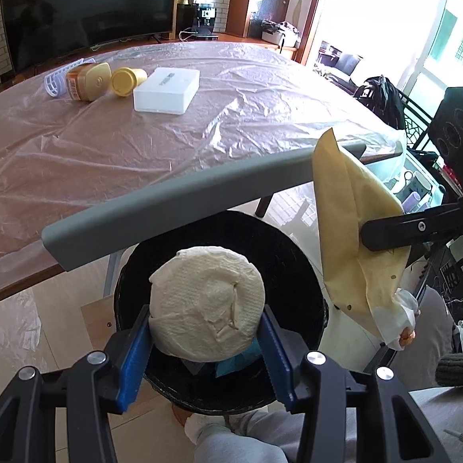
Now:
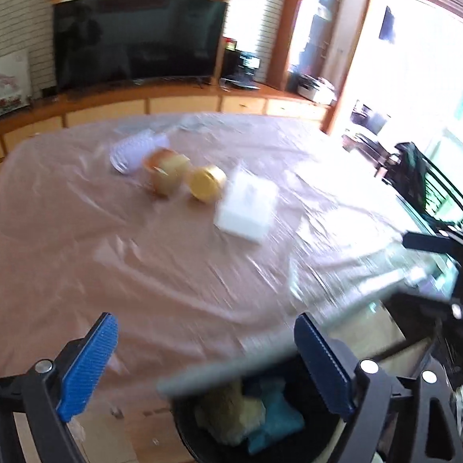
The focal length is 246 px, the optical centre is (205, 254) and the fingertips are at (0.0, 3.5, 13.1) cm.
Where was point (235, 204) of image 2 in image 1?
[150, 85]
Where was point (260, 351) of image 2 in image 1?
[160, 186]
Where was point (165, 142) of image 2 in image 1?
[91, 61]
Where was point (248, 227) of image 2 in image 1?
[165, 101]
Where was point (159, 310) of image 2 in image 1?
[68, 179]
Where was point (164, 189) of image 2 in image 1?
[87, 94]
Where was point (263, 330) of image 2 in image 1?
[173, 177]
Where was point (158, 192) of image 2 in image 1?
[84, 99]
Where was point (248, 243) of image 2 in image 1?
[167, 117]
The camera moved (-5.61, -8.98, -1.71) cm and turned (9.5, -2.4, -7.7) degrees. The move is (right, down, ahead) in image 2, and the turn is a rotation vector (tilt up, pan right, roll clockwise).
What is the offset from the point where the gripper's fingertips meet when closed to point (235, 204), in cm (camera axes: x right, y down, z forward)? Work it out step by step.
In image 1: (150, 85)
Lens distortion: too large to triangulate
Depth by eye ~ 24.7 cm
Right of the camera ~ 3.1 cm
Down from the camera ~ -5.2 cm
From the fingertips = (right, down, depth) - fingertips = (3.1, -5.2, 24.7) - (0.0, 3.5, 13.1) = (3.1, -8.7, 11.6) cm
Between the fingers? no
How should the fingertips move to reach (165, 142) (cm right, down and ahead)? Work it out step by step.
In image 1: (91, 61)
Lens distortion: too large to triangulate
Depth by eye ~ 30.6 cm
Right of the camera ~ -5.4 cm
Down from the camera ~ -15.3 cm
From the fingertips = (right, down, depth) - fingertips = (-5.4, -15.3, 30.6) - (0.0, 3.5, 13.1) = (-5.4, -18.8, 17.5) cm
Between the fingers? no
